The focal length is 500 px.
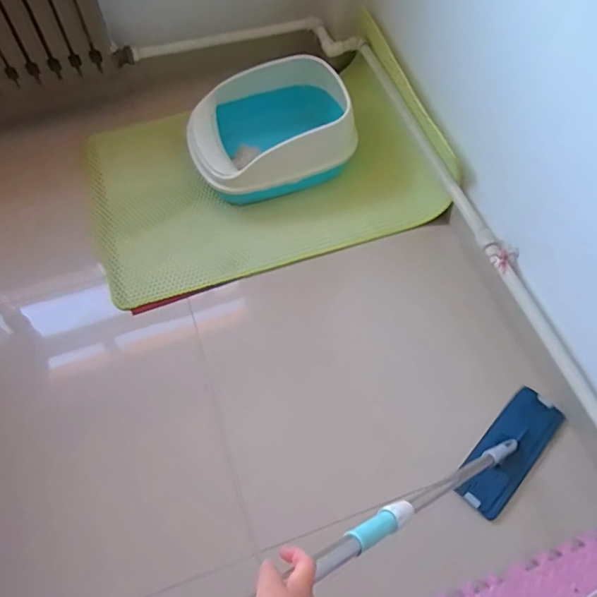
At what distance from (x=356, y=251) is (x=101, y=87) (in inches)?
36.73

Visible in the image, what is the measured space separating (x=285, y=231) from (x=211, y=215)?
20.7cm

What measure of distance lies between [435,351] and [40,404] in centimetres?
153.5

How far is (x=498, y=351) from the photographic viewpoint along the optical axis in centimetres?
138.7

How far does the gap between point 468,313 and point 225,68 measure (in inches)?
44.51

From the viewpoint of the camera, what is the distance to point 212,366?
124.4cm

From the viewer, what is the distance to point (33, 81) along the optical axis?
1421mm

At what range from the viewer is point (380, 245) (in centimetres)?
143.1

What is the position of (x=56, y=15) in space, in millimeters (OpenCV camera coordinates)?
(-661, -773, 1352)

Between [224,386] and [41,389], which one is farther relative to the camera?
[41,389]

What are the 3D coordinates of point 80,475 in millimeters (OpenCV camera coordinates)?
(-484, 392, 1098)

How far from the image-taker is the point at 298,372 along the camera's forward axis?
1326 millimetres

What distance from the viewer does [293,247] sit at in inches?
54.18

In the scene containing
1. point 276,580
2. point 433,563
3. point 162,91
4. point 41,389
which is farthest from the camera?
point 41,389

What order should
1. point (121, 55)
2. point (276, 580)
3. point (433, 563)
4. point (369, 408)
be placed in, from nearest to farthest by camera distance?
point (276, 580)
point (433, 563)
point (369, 408)
point (121, 55)

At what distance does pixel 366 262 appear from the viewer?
1.425m

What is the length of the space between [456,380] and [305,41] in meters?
1.290

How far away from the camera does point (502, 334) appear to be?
139.3cm

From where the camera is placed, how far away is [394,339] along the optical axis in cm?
142.7

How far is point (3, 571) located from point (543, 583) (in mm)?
1121

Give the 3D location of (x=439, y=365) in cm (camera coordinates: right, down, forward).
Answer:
(40.3, 19.0, 141.0)

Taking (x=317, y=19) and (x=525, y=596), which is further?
(x=317, y=19)

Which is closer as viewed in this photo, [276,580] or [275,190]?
[276,580]
